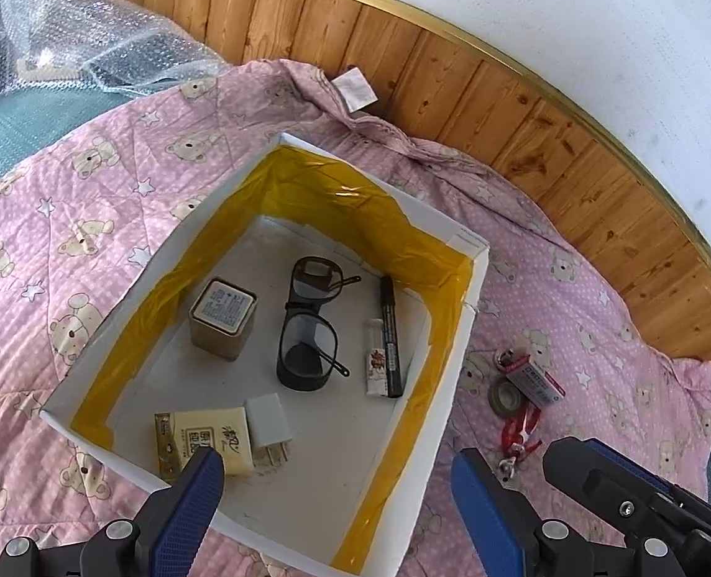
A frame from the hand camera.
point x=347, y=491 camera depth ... 0.296 metres
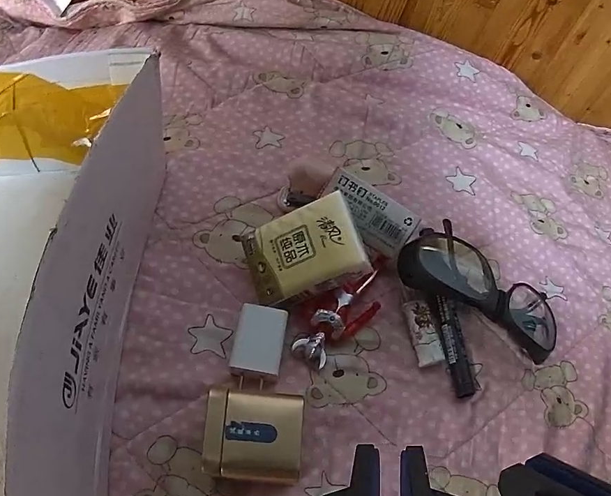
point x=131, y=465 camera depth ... 0.224 metres
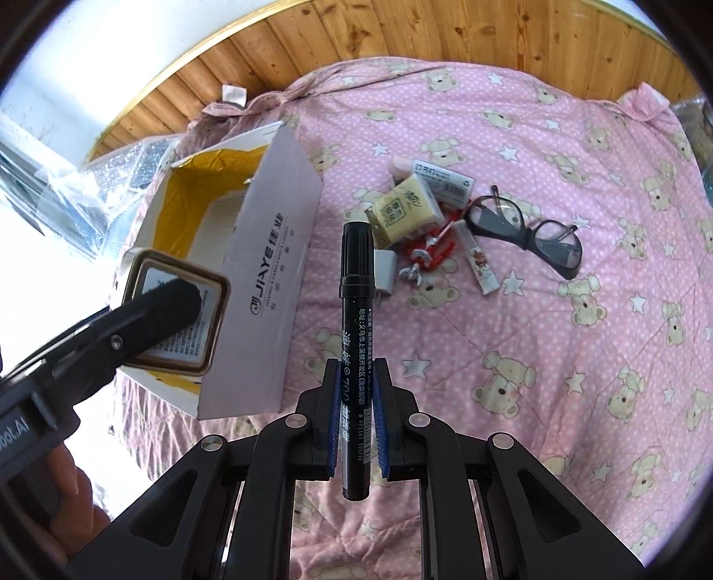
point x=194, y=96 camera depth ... 0.452 metres
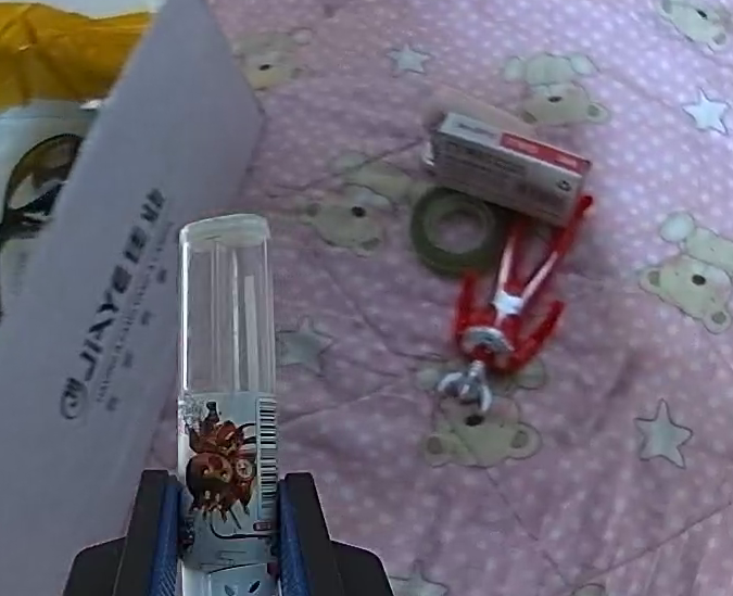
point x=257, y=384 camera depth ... 0.122 metres
